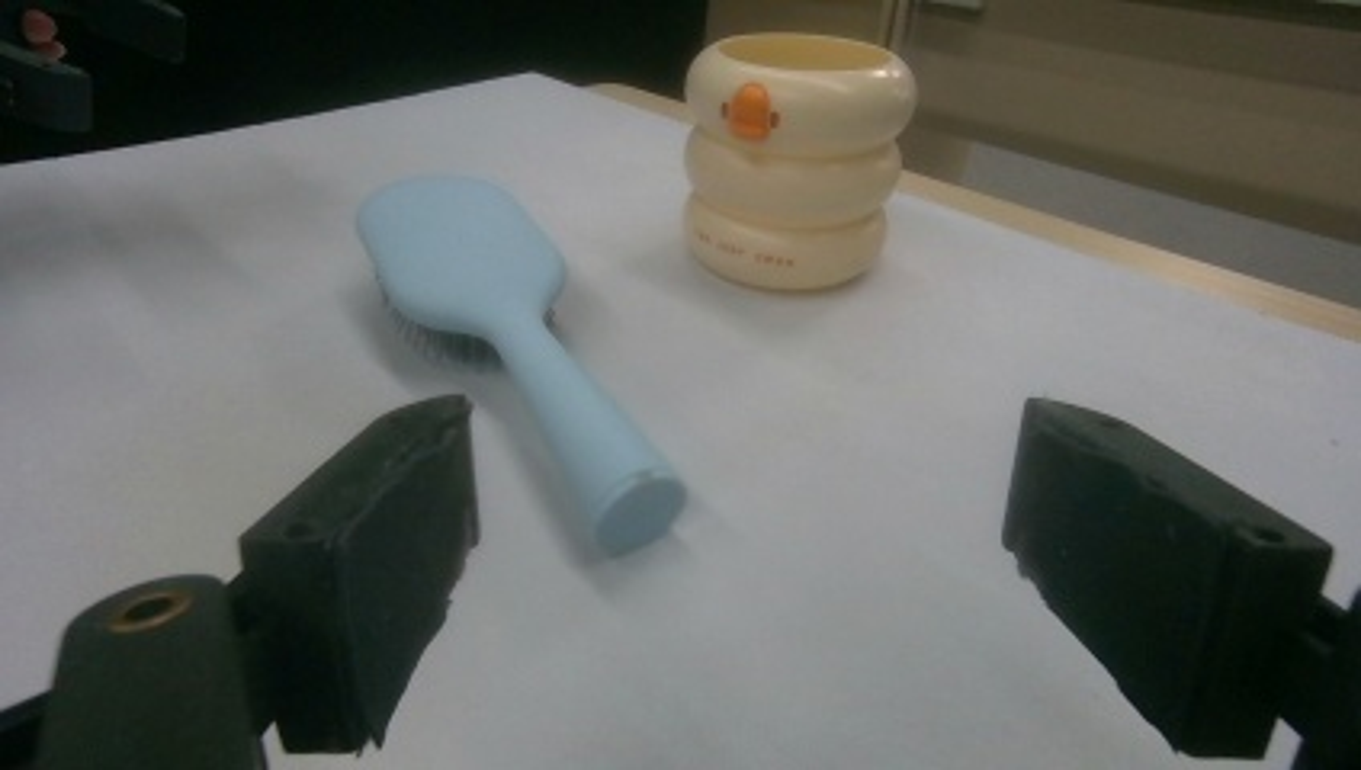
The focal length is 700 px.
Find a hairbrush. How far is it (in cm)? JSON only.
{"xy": [495, 328], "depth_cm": 25.5}
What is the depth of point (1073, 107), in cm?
150.1
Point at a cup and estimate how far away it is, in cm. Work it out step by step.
Location: (797, 155)
Edge pixels: (685, 162), (900, 162)
Size in pixels = 900 - 685 = 215 px
Physical size ≈ 9.9 cm
Depth = focal length * physical size / size in pixels = 700 * 9.9 / 215 = 32.2 cm
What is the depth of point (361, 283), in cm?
34.1
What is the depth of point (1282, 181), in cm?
130.8
